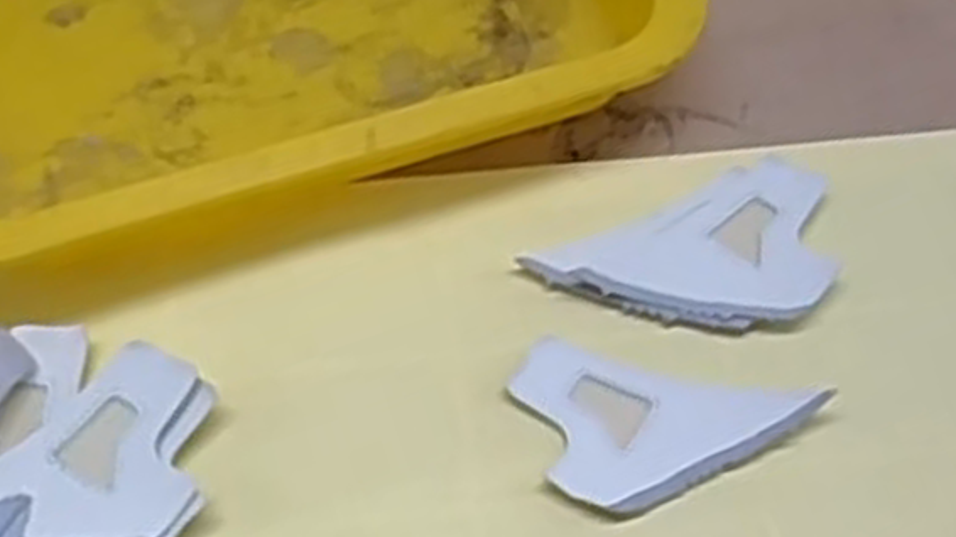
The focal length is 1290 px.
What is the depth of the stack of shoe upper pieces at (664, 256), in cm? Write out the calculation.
Edges: (545, 285), (818, 174)
Physical span ≈ 9.2 cm
Span in pixels = √((818 − 545)² + (285 − 174)²) = 295 px
Depth = focal length × physical span / span in pixels = 1290 × 9.2 / 295 = 40.2 cm
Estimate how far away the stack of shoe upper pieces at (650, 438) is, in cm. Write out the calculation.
Edges: (510, 377), (798, 430)
Physical span ≈ 8.4 cm
Span in pixels = √((798 − 510)² + (430 − 377)²) = 293 px
Depth = focal length × physical span / span in pixels = 1290 × 8.4 / 293 = 37.0 cm
